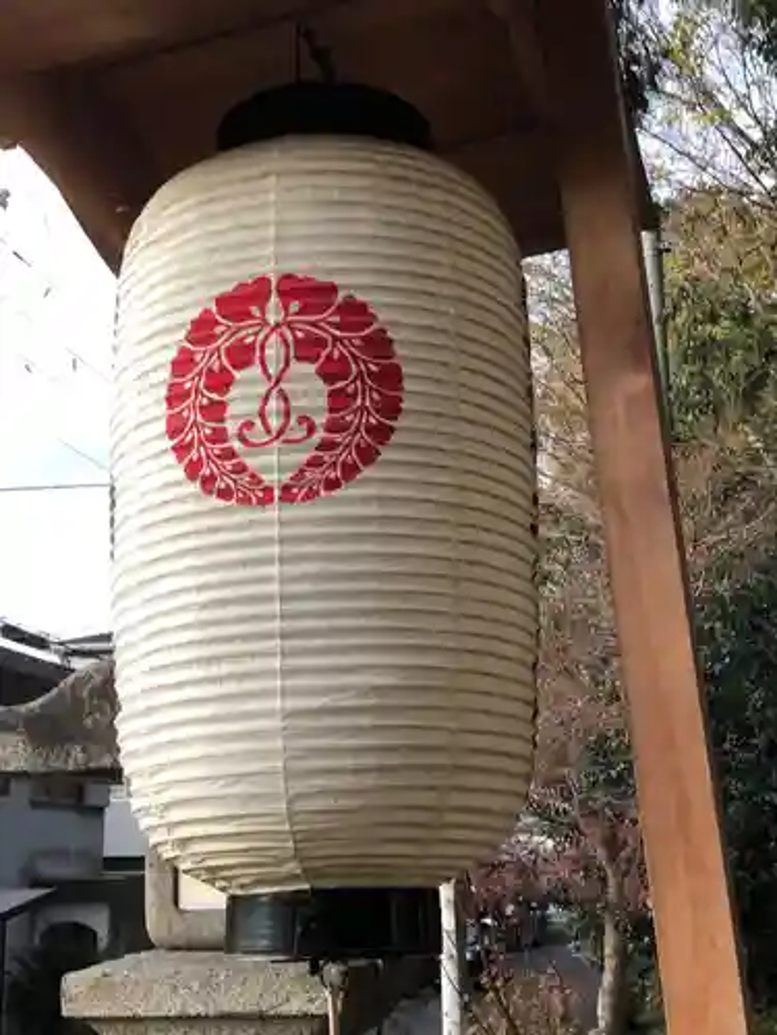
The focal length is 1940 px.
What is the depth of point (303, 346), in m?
2.024
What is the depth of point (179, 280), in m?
2.121
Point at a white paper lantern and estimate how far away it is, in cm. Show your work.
Position in the image: (326, 516)
Edges: (320, 137), (326, 882)
Apparent span = sqrt((326 - 320)^2 + (882 - 137)^2) = 745 px
True span ≈ 77.8 cm
Depth = focal length * true span / apparent span = 1940 * 77.8 / 745 = 202.6 cm
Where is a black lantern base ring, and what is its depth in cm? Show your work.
Position in the image: (334, 924)
Edges: (226, 926), (438, 922)
Apparent span = sqrt((438 - 226)^2 + (926 - 922)^2) = 212 px
True span ≈ 22.0 cm
Depth = focal length * true span / apparent span = 1940 * 22.0 / 212 = 201.3 cm
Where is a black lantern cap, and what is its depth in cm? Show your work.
Position in the image: (324, 116)
Edges: (224, 116), (421, 114)
Apparent span = sqrt((421 - 224)^2 + (116 - 114)^2) = 197 px
True span ≈ 22.3 cm
Depth = focal length * true span / apparent span = 1940 * 22.3 / 197 = 219.6 cm
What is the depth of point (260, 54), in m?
2.426
